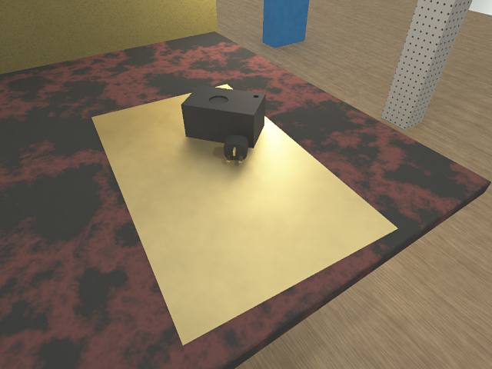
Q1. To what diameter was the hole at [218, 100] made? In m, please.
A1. 0.04

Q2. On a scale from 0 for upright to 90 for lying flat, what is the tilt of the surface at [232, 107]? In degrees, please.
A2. 90

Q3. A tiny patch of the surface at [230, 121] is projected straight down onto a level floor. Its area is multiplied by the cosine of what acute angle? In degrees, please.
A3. 90

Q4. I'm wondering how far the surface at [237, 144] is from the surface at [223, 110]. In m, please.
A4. 0.07

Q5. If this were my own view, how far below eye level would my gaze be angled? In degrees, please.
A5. 42

